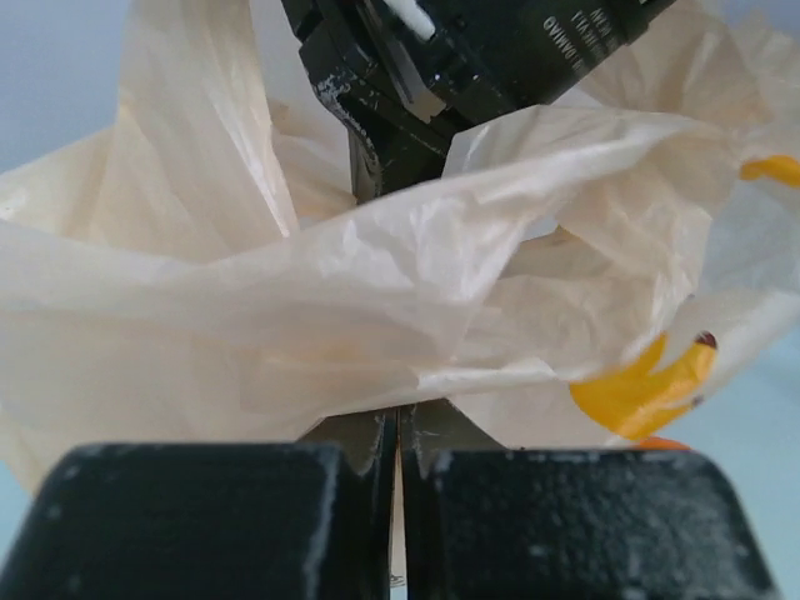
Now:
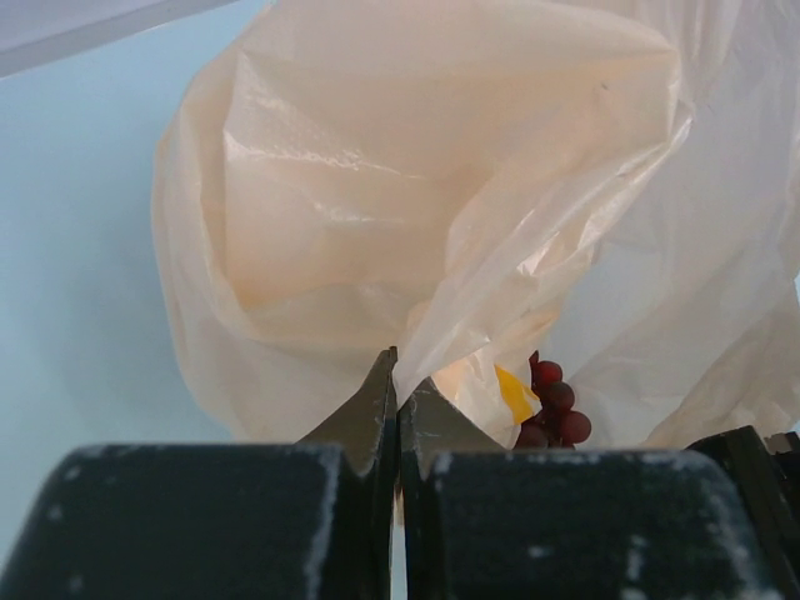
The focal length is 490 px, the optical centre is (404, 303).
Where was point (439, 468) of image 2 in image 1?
on the gripper
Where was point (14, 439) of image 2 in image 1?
hidden
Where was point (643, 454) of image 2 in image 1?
on the gripper
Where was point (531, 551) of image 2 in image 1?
on the gripper
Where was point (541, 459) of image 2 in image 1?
on the gripper
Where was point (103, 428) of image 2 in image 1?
hidden
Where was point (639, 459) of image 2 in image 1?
on the gripper
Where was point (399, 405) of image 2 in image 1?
on the gripper
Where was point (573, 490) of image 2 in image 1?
on the gripper
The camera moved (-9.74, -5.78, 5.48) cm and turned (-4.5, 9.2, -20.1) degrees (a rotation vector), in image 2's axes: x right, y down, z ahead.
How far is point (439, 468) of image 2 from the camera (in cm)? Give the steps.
Same point in image 1: it moves with the camera, so can't triangulate
Depth by eye ≈ 3.7 cm
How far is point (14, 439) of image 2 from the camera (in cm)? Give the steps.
Same point in image 1: hidden, so can't triangulate
Depth by eye ≈ 27.2 cm
